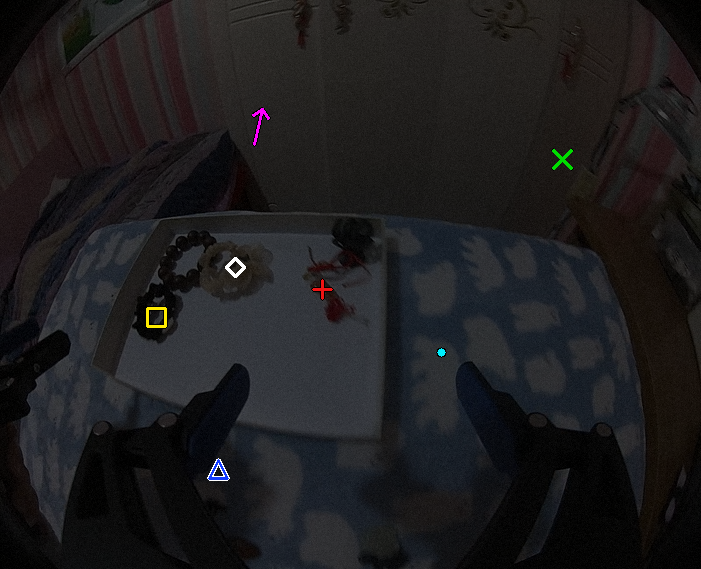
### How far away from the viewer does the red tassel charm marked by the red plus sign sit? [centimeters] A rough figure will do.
Approximately 29 centimeters.

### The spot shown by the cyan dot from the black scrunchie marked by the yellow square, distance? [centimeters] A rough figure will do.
Approximately 34 centimeters.

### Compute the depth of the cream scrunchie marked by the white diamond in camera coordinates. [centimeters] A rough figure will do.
Approximately 28 centimeters.

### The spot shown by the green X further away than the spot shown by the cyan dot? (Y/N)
Y.

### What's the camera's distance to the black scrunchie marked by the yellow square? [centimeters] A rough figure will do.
Approximately 27 centimeters.

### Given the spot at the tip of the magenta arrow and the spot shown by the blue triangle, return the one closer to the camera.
The spot shown by the blue triangle.

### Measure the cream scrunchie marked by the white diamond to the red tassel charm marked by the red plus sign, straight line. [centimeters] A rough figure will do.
Approximately 10 centimeters.

